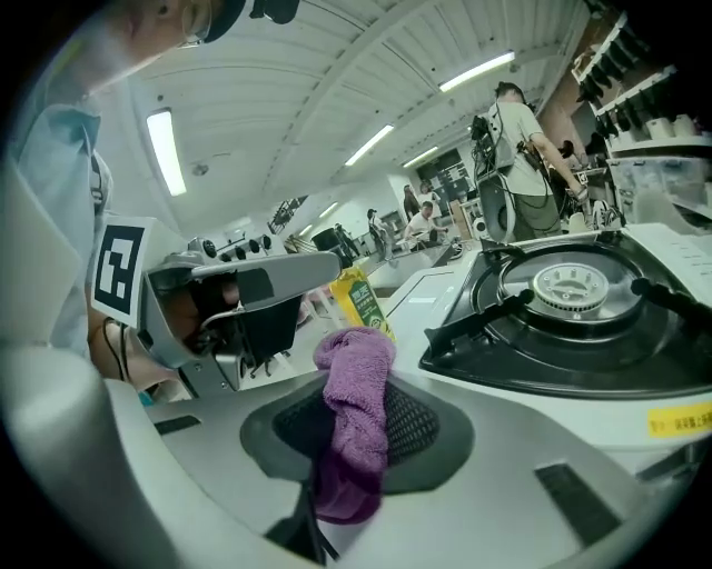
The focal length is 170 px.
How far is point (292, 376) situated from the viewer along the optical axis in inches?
61.42

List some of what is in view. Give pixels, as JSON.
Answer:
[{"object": "raised pan supports", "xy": [490, 313]}]

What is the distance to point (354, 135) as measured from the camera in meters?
2.735

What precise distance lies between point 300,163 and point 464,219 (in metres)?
3.695

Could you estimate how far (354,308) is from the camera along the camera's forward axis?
0.231m

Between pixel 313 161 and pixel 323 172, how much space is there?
77.5cm

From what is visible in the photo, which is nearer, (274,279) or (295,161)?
(274,279)

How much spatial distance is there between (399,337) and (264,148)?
10.604ft

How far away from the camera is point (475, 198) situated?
296.0cm

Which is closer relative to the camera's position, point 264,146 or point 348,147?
point 264,146

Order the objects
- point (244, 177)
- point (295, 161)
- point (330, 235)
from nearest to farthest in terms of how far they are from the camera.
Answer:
point (330, 235) < point (244, 177) < point (295, 161)

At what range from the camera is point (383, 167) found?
4.410 meters

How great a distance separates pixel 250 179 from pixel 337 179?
8.305 feet

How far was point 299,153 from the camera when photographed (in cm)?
261.4

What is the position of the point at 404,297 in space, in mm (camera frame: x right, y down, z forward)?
(114, 28, 419)

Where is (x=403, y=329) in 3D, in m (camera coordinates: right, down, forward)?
(0.082, 0.082, 0.307)

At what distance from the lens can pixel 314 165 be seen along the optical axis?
3286mm

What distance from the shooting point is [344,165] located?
3911 mm
